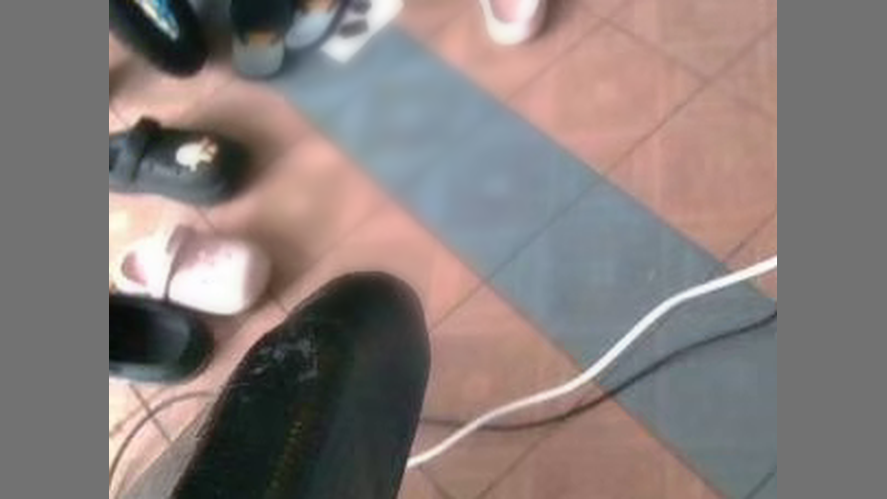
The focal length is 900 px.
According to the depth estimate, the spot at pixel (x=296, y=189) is 46 inches from the camera.
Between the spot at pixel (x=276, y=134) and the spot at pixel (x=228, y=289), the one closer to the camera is the spot at pixel (x=228, y=289).
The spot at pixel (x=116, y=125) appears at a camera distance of 53 inches.
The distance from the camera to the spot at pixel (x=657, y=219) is 38 inches.
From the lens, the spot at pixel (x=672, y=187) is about 39 inches away.
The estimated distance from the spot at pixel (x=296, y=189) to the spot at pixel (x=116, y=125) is 14 inches.
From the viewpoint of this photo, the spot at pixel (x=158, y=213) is 49 inches away.
